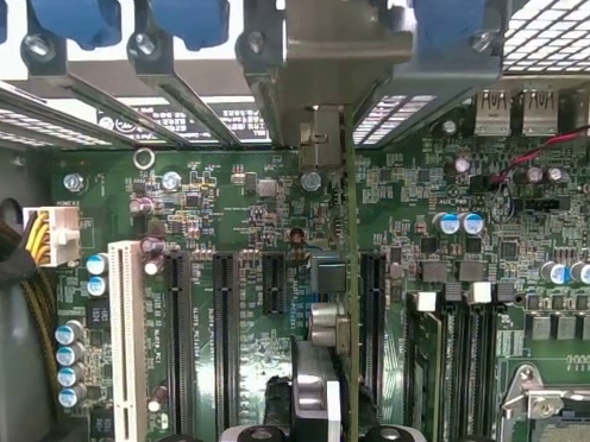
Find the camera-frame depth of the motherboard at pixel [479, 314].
Roughly 18.9 cm.
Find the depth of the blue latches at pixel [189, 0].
Roughly 7.5 cm.
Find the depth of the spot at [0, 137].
Roughly 15.5 cm.
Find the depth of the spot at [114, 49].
Roughly 8.7 cm.
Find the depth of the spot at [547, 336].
Roughly 18.9 cm.
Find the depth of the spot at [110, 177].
Roughly 19.6 cm.
